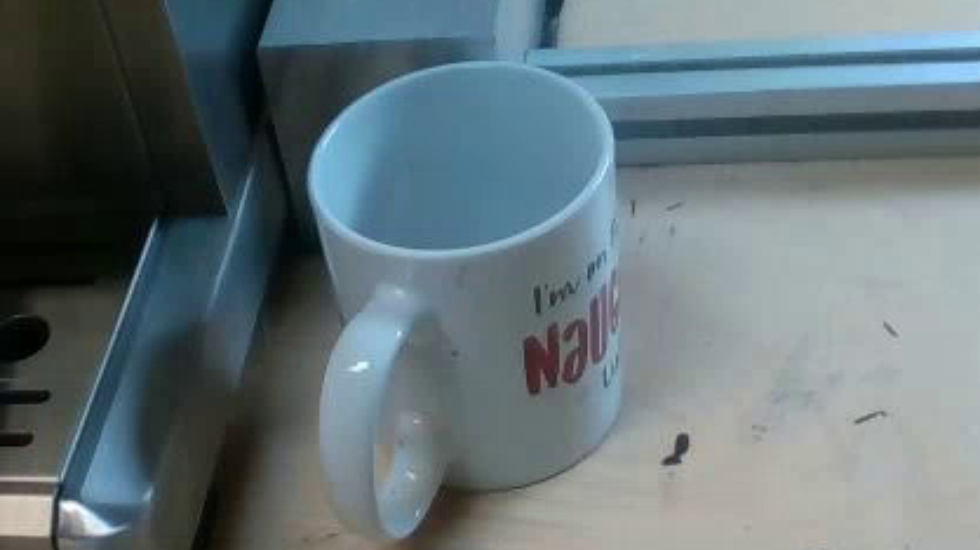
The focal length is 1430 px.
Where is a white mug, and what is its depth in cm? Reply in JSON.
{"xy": [480, 280], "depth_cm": 36.2}
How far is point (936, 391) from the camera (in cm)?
42.4
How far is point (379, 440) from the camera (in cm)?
39.0
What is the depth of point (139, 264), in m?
0.433
